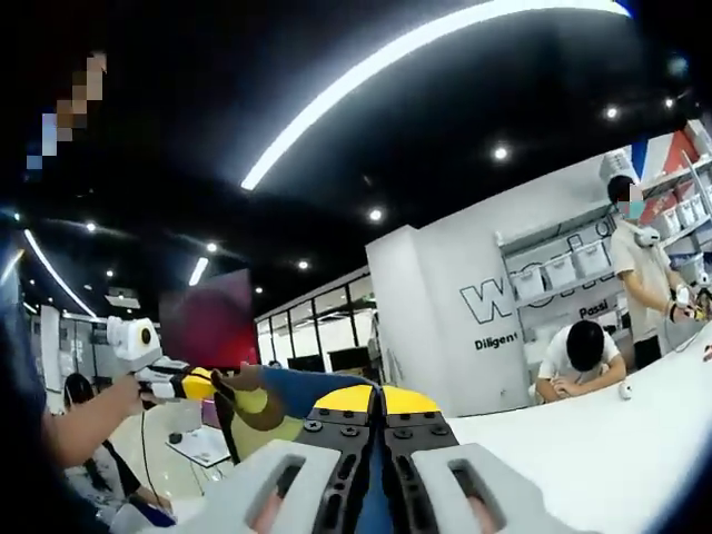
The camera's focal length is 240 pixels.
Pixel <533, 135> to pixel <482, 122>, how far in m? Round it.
Approx. 0.8 meters.
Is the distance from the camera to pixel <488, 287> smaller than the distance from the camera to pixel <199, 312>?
No.
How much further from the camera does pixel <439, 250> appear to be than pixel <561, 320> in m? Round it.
Approx. 1.1 meters.
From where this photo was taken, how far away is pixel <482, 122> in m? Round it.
Approx. 1.9 meters.
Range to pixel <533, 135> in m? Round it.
Approx. 1.9 meters.
